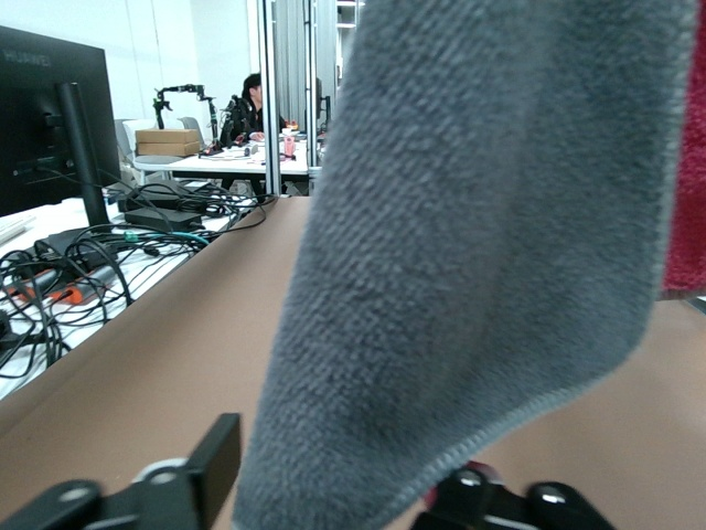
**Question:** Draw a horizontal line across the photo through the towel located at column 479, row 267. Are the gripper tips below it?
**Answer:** yes

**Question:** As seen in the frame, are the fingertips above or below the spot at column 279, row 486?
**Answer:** above

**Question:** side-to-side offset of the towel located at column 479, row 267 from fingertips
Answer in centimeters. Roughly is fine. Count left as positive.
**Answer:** -4

